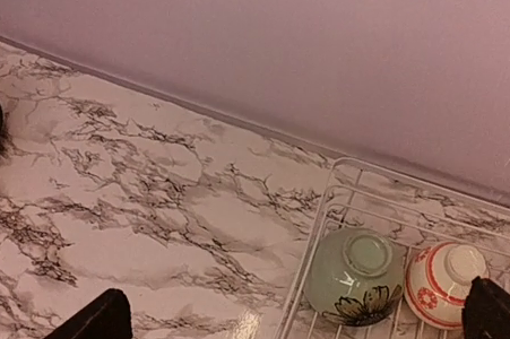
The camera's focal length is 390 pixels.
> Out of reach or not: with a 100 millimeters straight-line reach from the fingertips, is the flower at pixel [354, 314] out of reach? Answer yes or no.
Yes
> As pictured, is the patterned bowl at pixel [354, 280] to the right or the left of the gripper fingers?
Right
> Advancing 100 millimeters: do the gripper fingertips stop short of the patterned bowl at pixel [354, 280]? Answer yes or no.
Yes
